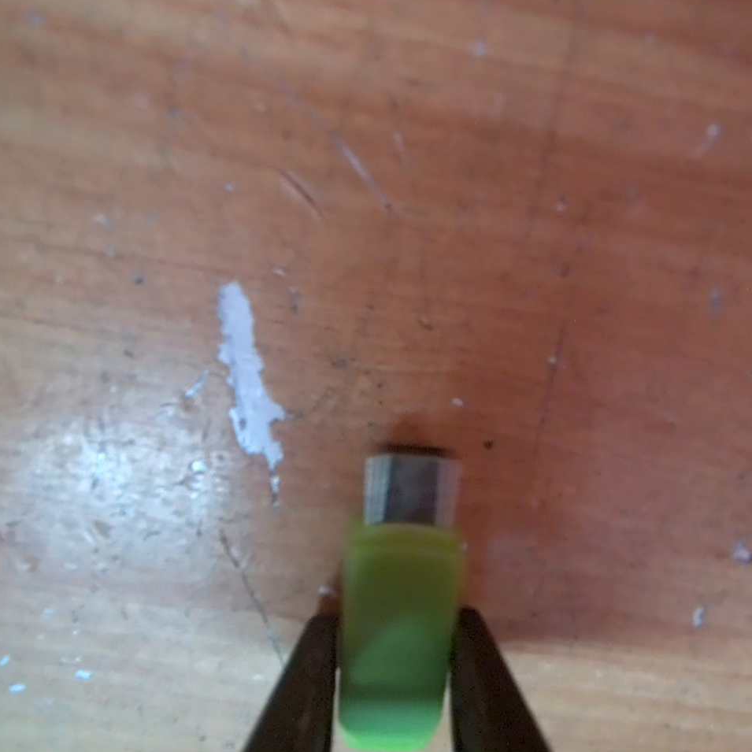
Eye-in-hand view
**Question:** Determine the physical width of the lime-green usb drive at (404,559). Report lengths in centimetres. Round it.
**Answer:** 2cm

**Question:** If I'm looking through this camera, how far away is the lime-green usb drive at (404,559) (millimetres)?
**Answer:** 83mm

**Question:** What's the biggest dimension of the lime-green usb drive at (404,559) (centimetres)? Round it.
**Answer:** 5cm

